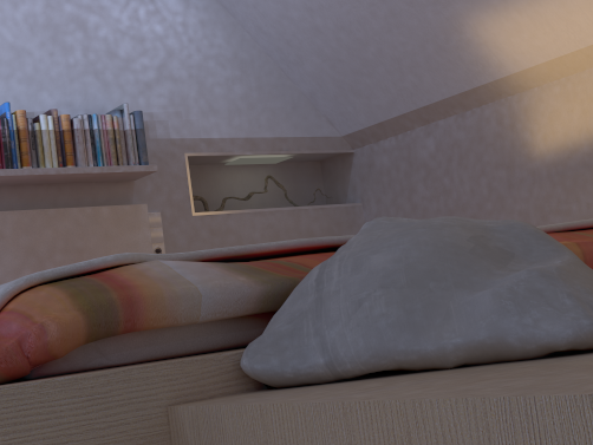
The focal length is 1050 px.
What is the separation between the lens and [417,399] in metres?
0.92

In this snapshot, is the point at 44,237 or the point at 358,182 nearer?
the point at 44,237

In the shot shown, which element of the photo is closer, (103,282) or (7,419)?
(7,419)

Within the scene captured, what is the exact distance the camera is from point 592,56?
4.21 metres

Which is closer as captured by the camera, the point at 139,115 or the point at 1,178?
the point at 1,178

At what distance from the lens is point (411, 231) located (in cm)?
150

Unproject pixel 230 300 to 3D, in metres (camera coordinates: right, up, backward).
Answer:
(-0.09, -0.11, -1.45)

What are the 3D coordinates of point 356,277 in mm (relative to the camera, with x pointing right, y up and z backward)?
(78, -73, -1385)

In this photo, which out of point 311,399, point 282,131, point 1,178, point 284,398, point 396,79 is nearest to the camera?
point 311,399

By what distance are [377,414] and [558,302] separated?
1.22ft

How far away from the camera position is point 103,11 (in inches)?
188

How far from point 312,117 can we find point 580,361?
171 inches

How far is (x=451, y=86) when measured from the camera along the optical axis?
187 inches

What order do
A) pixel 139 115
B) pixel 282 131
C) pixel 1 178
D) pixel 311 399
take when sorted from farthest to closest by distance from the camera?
pixel 282 131, pixel 139 115, pixel 1 178, pixel 311 399

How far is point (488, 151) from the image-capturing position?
4.74 meters

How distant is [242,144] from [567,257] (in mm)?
3740

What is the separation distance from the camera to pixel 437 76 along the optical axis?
15.6ft

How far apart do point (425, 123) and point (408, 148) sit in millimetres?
179

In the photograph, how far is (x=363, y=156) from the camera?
5447mm

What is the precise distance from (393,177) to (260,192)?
0.67 metres

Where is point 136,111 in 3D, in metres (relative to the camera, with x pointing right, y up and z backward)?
(-0.70, 0.49, -4.55)

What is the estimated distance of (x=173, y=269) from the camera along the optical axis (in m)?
1.47

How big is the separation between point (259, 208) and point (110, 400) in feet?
13.9
